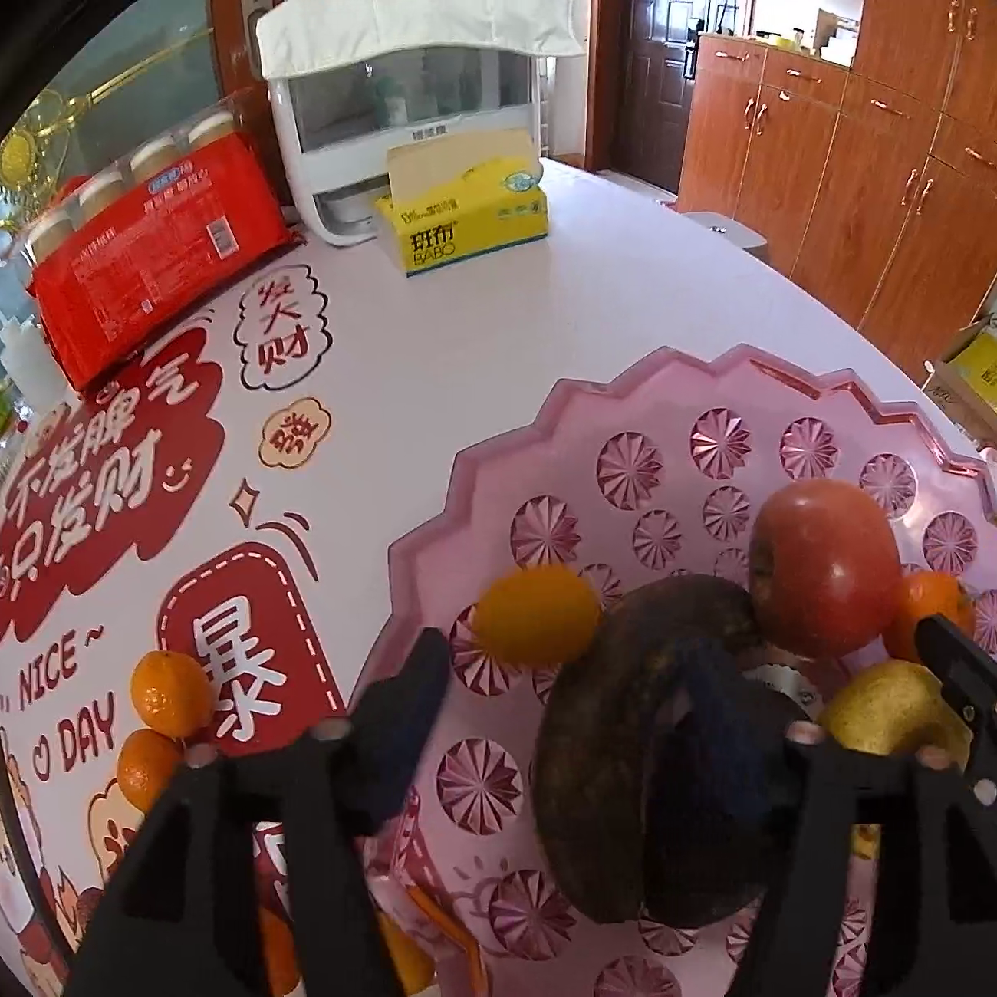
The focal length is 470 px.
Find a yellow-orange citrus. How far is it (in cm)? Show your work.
Location: (537, 614)
Endpoints: (536, 566), (536, 669)
Span in pixels = 669 - 566 = 103 px
True span ≈ 3.0 cm
Distance from the camera = focal length · true span / span in pixels = 470 · 3.0 / 103 = 13.7 cm
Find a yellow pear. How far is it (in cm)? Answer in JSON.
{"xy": [895, 714], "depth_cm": 11.1}
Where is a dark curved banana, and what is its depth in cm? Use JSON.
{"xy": [602, 729], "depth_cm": 11.8}
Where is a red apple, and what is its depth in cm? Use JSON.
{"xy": [826, 567], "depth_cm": 13.6}
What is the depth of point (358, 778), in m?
0.07
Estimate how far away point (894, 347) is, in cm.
126.3
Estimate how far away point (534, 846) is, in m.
0.11
